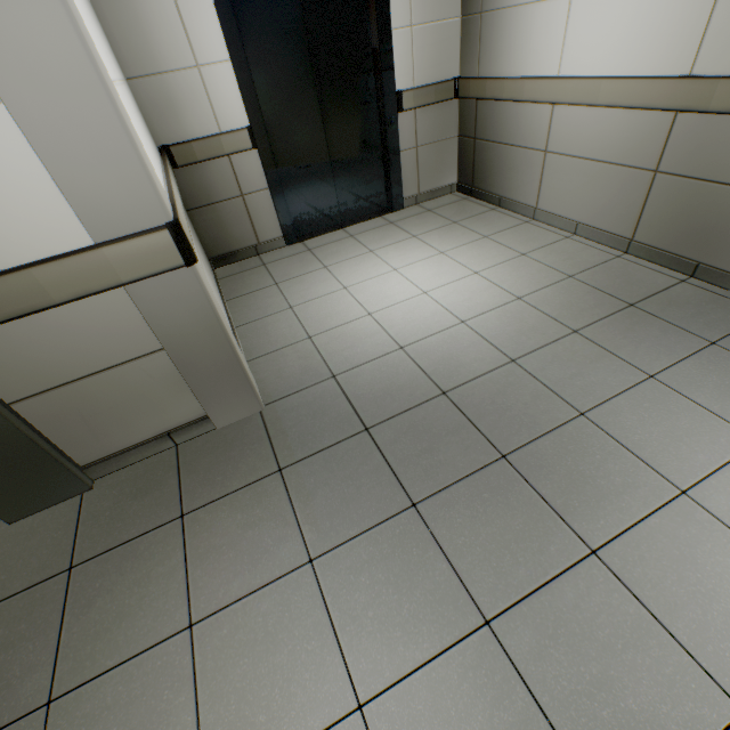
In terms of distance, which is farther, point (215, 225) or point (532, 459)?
point (215, 225)

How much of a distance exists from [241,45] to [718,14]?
3.18 m

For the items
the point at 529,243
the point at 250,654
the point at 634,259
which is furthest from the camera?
the point at 529,243

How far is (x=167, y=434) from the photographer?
6.75 ft

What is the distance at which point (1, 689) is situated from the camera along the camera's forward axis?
1350mm

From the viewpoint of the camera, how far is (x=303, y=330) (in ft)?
9.20

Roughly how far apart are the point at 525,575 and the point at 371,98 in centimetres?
426

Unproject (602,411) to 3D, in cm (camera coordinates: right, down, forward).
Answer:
(122, 24, 188)

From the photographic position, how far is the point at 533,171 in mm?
3480

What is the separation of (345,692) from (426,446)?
1014mm

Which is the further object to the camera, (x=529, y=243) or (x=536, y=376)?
(x=529, y=243)

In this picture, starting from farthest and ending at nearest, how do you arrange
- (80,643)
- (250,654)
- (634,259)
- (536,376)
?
1. (634,259)
2. (536,376)
3. (80,643)
4. (250,654)

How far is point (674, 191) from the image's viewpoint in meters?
2.51

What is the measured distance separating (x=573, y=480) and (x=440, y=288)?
1793 millimetres

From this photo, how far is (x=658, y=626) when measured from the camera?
1.22m

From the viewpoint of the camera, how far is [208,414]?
2.08m

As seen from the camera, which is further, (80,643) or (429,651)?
(80,643)

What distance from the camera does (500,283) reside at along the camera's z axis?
2.90 metres

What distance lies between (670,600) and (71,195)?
2537mm

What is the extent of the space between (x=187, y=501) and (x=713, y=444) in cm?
250

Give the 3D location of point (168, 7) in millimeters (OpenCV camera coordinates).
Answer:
(-1461, -2656, 2711)

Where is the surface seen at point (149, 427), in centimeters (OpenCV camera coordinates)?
(-117, 34, 199)

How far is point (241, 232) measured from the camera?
150 inches
